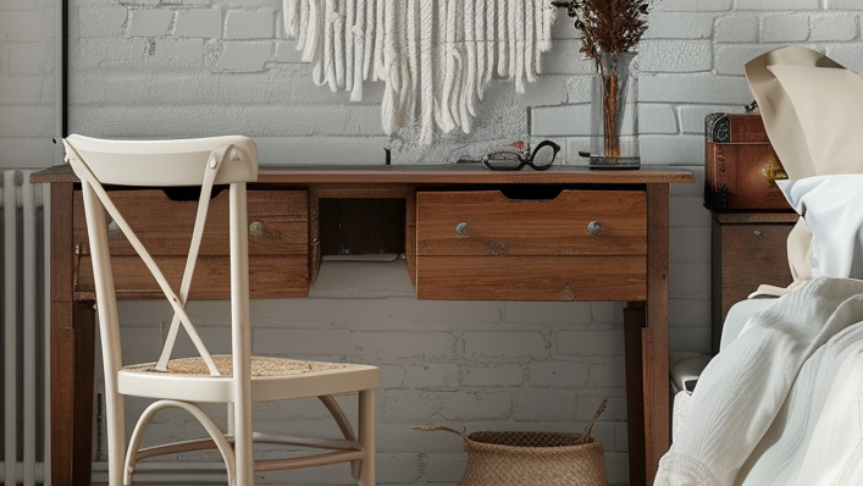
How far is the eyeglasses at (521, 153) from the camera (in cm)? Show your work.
Edges: (484, 155), (559, 154)
Physical size ≈ 15.2 cm
Apparent size = √((559 - 484)² + (155 - 154)²) = 75 px
Focal length ≈ 1460 px
Depth = focal length · physical size / apparent size = 1460 · 15.2 / 75 = 295.9 cm
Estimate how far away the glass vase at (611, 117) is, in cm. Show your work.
Edges: (614, 54), (614, 169)
Physical size ≈ 24.7 cm
Apparent size = 169 - 54 = 115 px
Depth = focal length · physical size / apparent size = 1460 · 24.7 / 115 = 313.6 cm
